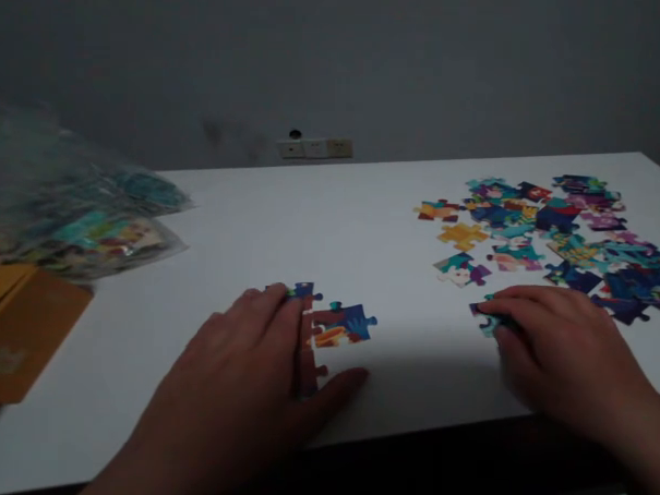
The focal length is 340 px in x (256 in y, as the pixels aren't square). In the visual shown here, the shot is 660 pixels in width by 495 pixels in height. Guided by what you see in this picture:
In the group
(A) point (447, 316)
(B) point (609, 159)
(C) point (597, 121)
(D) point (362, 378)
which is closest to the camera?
(D) point (362, 378)

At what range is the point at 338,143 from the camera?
50.68 inches

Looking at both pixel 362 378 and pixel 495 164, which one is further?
pixel 495 164

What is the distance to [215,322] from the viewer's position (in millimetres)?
298

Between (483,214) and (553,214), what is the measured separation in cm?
8.8

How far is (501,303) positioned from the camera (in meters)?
0.25

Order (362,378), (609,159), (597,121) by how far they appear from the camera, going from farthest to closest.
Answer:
(597,121)
(609,159)
(362,378)

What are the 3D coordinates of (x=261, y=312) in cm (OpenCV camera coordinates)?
(-5.1, 7.0, 28.6)

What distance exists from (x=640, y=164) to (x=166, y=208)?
0.65 metres

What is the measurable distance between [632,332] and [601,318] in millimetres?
67

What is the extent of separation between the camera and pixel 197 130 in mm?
1351

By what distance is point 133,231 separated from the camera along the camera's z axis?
388mm

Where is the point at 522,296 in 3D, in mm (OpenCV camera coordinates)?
(158, 53, 245)

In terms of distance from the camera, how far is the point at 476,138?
120.9 cm

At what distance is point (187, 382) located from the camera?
23.6 centimetres

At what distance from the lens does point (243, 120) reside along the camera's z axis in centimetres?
131.6

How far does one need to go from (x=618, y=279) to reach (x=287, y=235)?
0.36 m

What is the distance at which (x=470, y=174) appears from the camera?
45.6 cm

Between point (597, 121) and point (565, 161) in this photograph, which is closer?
point (565, 161)

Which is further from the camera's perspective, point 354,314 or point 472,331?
point 354,314

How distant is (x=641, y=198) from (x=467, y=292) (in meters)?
0.32

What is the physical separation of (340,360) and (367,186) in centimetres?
30.2

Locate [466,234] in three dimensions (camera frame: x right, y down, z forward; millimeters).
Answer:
(155, -20, 362)
